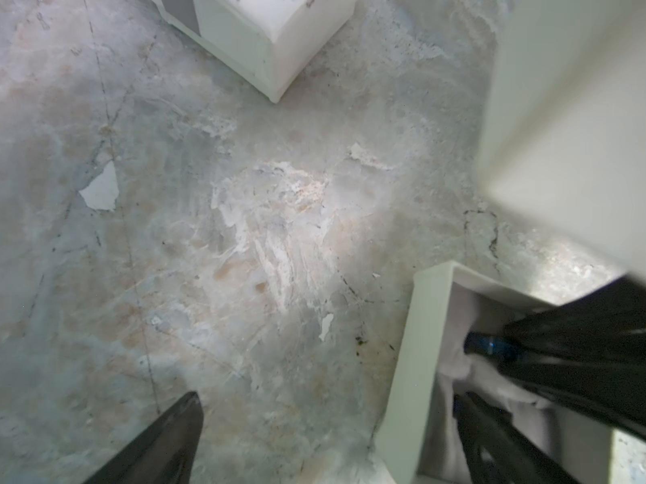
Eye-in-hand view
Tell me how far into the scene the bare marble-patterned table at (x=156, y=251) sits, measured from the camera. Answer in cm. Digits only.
11.9

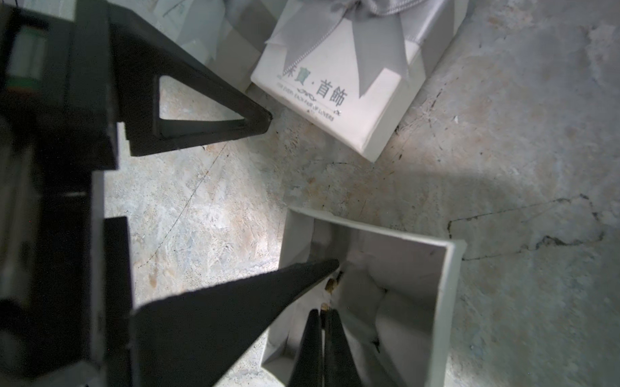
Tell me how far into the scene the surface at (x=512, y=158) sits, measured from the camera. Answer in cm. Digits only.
10.1

